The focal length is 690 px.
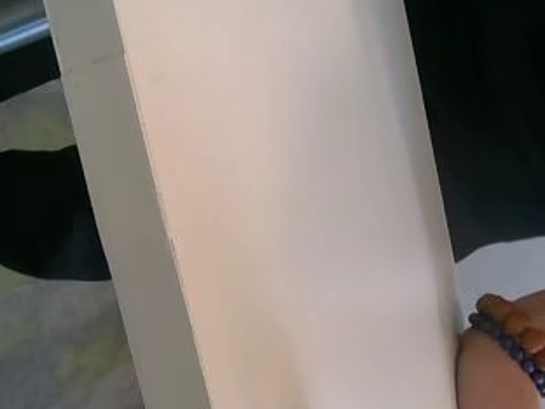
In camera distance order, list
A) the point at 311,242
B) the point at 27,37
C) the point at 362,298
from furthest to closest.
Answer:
the point at 27,37
the point at 362,298
the point at 311,242

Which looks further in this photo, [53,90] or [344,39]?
[53,90]

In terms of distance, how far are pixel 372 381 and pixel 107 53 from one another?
0.154 metres

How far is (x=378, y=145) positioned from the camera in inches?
12.31

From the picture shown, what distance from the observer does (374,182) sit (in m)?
0.292

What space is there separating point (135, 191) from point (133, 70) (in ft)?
0.075

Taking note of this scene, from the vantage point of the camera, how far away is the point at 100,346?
135.9 centimetres

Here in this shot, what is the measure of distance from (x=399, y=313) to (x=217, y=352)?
171 mm

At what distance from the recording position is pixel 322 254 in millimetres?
211

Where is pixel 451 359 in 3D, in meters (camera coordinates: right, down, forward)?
(0.104, 0.090, 0.405)

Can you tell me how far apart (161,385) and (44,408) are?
1.158 m

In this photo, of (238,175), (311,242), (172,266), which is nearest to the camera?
(172,266)

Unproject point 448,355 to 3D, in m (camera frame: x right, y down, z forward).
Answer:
(0.099, 0.086, 0.394)

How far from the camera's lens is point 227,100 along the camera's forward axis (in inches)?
6.52

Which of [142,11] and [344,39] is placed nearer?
[142,11]

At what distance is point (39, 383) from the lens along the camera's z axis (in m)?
1.173

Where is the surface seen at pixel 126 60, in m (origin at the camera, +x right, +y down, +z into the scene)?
(-0.028, -0.027, 0.131)

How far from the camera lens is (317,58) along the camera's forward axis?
0.242 metres

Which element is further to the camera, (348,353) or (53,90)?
(53,90)

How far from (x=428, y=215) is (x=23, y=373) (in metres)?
0.935

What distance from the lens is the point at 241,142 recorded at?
169 millimetres

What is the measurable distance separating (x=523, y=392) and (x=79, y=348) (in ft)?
3.452

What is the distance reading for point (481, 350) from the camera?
41.0 centimetres
